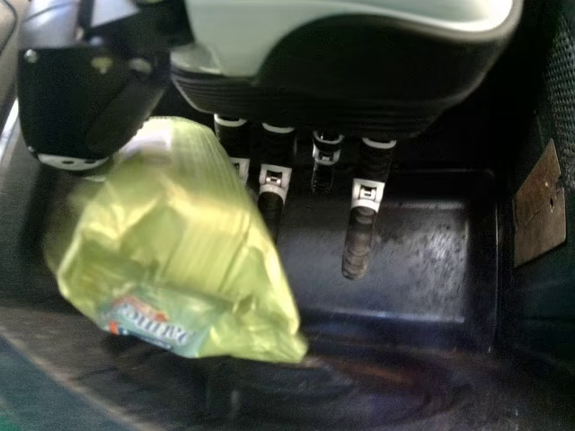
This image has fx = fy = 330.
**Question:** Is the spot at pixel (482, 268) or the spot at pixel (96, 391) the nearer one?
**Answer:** The spot at pixel (96, 391) is closest.

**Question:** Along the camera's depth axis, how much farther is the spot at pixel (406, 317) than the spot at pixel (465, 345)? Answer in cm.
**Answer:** It's 4.7 cm farther away.

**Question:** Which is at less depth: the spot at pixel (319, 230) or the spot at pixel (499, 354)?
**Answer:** Closer: the spot at pixel (499, 354)

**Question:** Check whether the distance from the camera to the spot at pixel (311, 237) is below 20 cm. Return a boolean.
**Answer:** False

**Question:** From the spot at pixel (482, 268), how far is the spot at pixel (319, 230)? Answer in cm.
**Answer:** I get 18.8 cm.

